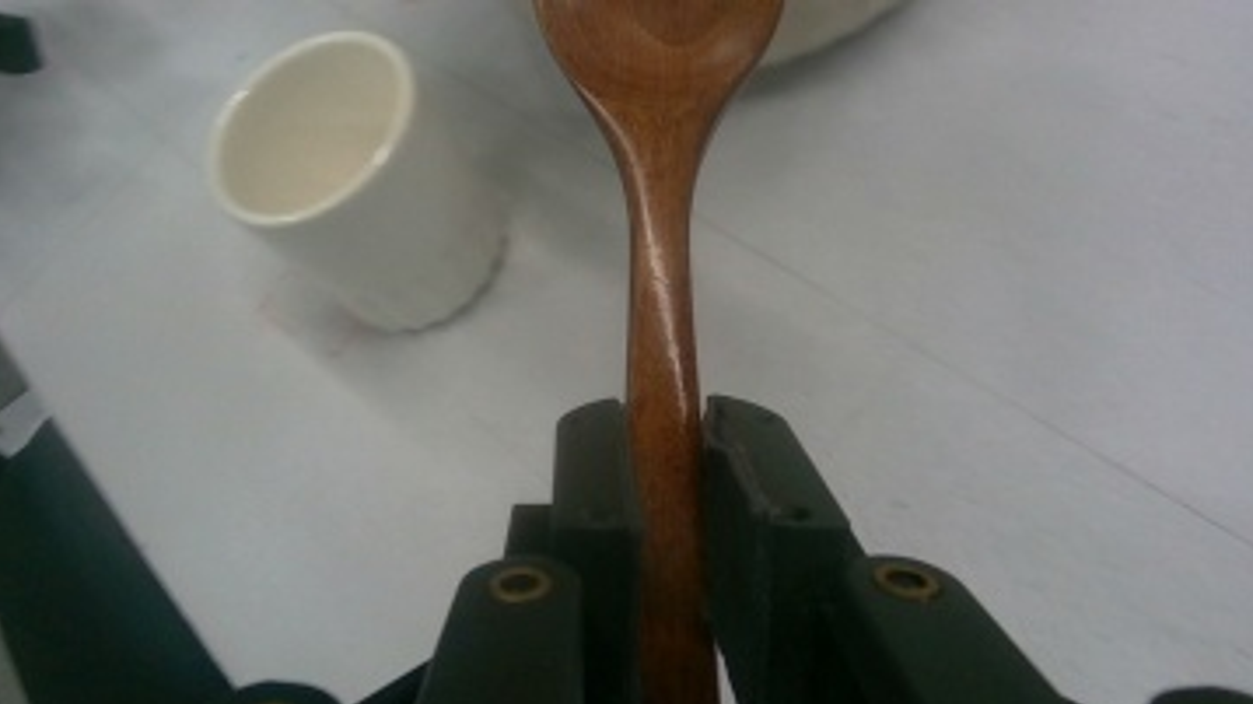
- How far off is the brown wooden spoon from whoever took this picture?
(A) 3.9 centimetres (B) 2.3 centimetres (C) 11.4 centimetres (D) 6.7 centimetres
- C
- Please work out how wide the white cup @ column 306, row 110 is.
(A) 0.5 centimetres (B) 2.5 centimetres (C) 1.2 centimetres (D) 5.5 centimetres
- D
